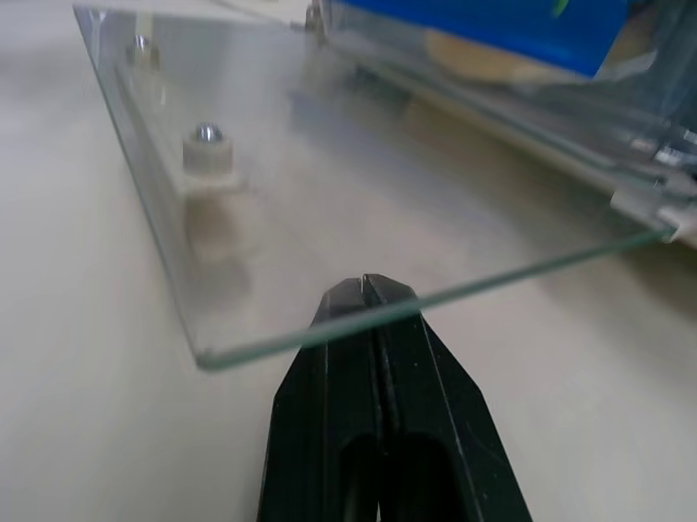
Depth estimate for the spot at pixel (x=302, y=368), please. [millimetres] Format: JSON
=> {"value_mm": 68}
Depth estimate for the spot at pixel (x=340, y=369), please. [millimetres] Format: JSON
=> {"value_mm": 65}
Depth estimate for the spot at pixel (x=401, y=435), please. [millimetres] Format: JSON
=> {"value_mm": 58}
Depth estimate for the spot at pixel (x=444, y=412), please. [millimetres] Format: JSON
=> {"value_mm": 60}
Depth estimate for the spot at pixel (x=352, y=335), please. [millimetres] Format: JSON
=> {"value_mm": 71}
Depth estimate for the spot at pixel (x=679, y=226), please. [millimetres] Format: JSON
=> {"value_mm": 126}
